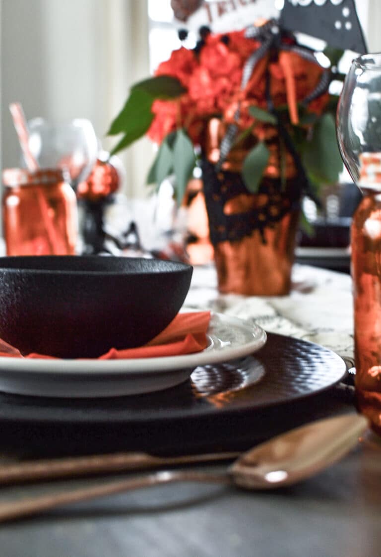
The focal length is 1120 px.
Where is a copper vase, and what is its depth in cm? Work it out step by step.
Position in the image: (251, 220)
Edge pixels: (218, 122), (264, 294)
Size in the image = √((264 − 218)² + (294 − 122)²) = 178 px
True size ≈ 21.5 cm
Distance from the camera = focal length × true size / size in the image = 1120 × 21.5 / 178 = 135.3 cm
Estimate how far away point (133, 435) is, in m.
0.758
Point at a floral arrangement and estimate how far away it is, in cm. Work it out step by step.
Position in the image: (240, 102)
Edge pixels: (118, 114), (336, 102)
Size in the image = √((336 − 118)² + (114 − 102)²) = 218 px
True size ≈ 25.9 cm
Distance from the camera = focal length × true size / size in the image = 1120 × 25.9 / 218 = 133.1 cm
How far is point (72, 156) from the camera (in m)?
1.574
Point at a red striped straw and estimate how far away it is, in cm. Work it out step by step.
Position in the image: (34, 168)
Edge pixels: (14, 102), (56, 253)
Size in the image = √((56 − 14)² + (253 − 102)²) = 157 px
True size ≈ 20.0 cm
Distance from the camera = focal length × true size / size in the image = 1120 × 20.0 / 157 = 142.7 cm
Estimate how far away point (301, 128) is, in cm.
135.2
